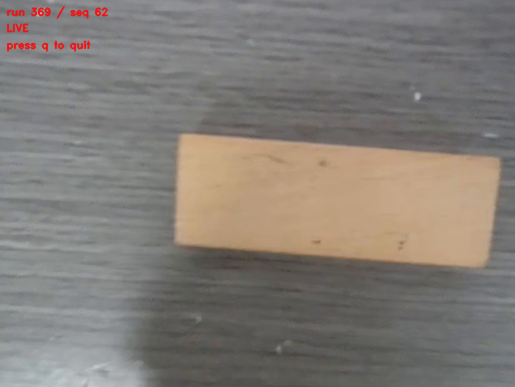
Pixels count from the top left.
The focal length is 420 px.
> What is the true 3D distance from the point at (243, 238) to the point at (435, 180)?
0.045 m.
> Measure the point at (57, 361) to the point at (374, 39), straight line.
0.117 m.
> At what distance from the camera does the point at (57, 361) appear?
0.115 m.
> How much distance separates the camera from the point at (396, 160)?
0.094 m.
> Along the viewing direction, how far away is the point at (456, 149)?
0.107 m.
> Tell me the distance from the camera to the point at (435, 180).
0.093 m.
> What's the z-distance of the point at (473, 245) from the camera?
0.093 m.
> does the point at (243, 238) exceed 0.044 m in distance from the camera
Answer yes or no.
Yes.
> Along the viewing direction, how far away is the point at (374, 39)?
0.106 m.
